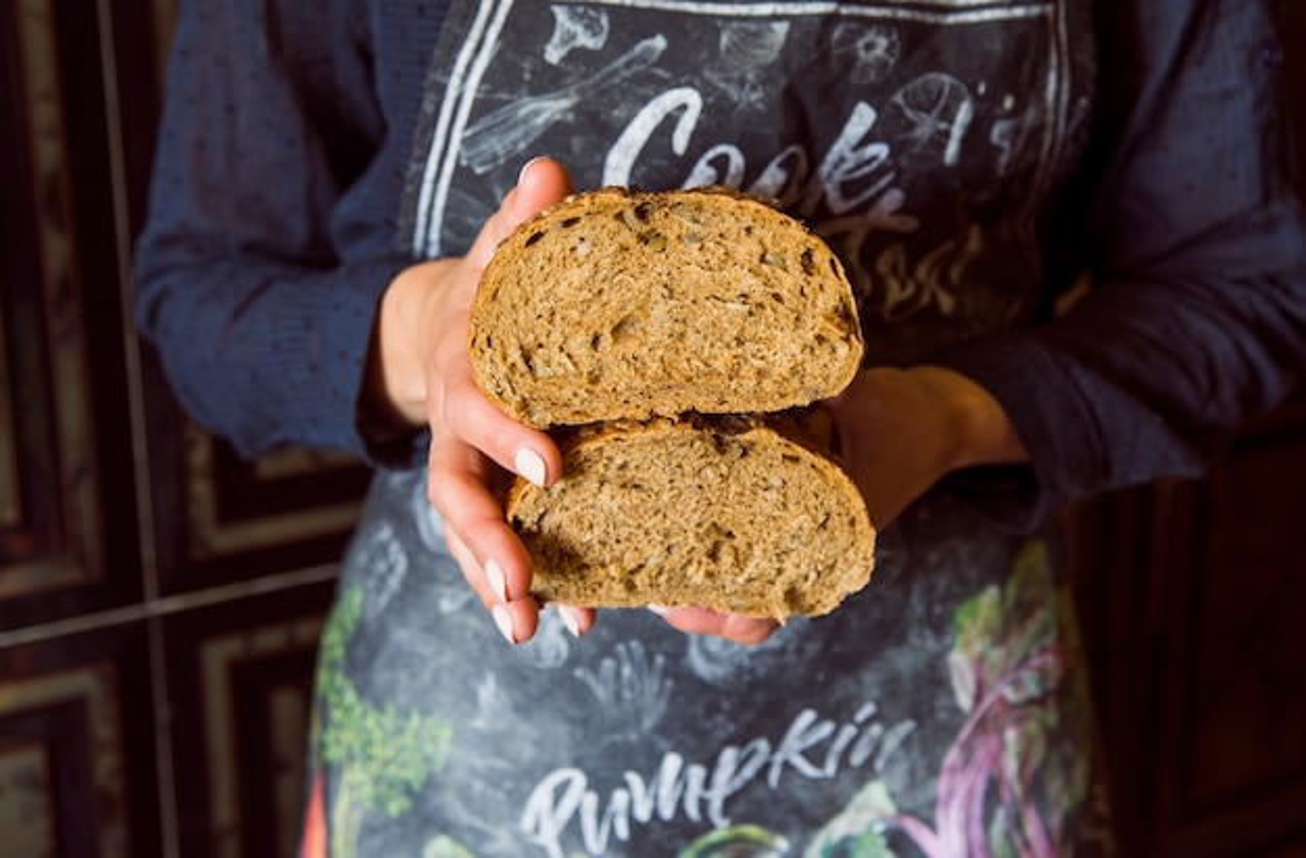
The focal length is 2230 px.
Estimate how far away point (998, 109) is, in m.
0.924
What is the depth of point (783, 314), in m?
0.759
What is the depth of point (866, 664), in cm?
93.4
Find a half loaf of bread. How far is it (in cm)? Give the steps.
Position in the image: (662, 310)
Edge pixels: (474, 318), (854, 305)
Apparent size = √((854 - 474)² + (318 - 305)²) = 380 px
Physical size ≈ 13.0 cm
Depth = focal length × physical size / apparent size = 2230 × 13.0 / 380 = 76.3 cm
